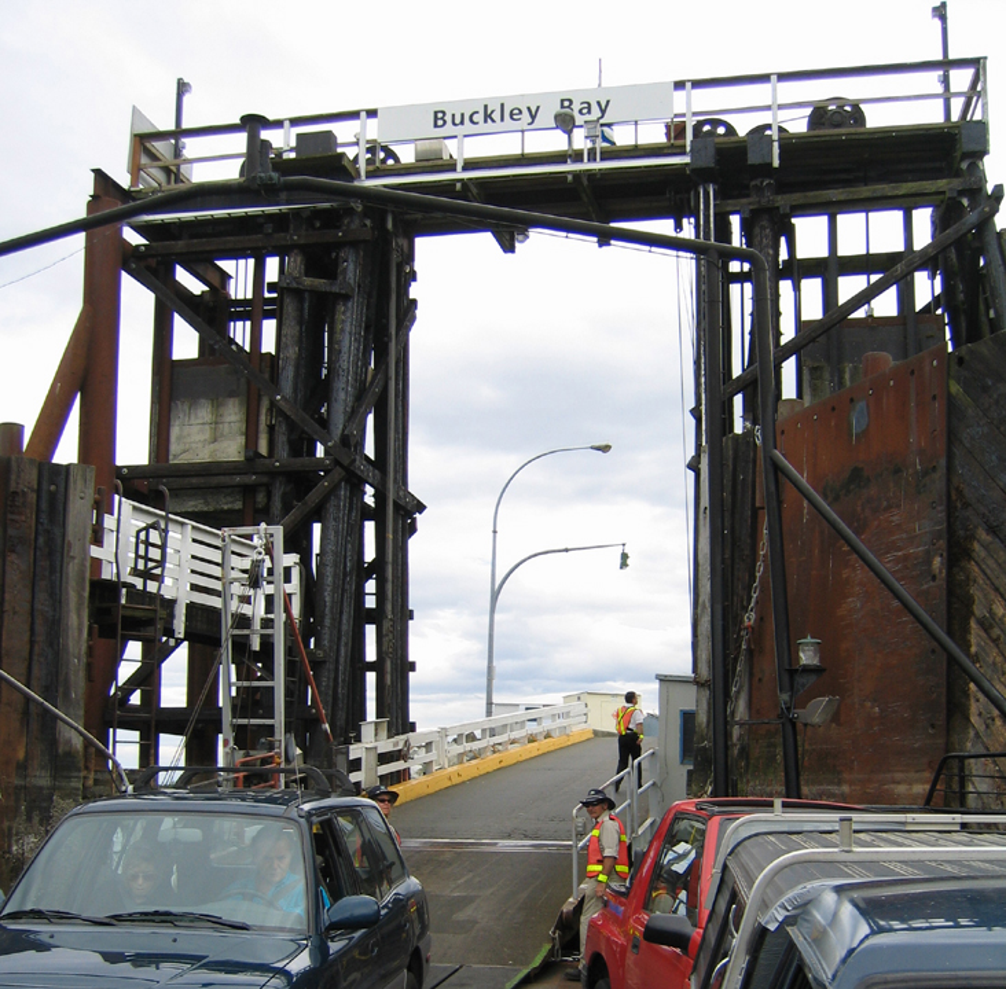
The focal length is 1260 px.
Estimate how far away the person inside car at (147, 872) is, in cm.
596.1
